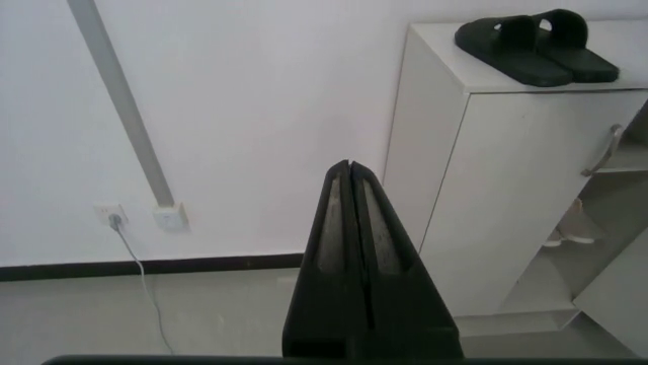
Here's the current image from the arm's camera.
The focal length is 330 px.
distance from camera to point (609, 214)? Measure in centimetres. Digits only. 58.6
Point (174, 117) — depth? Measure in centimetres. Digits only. 54.7
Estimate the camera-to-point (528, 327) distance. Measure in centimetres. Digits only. 75.7
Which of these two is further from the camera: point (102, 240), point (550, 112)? point (102, 240)
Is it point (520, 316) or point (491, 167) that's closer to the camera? point (491, 167)
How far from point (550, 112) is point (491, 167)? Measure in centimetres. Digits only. 8.1
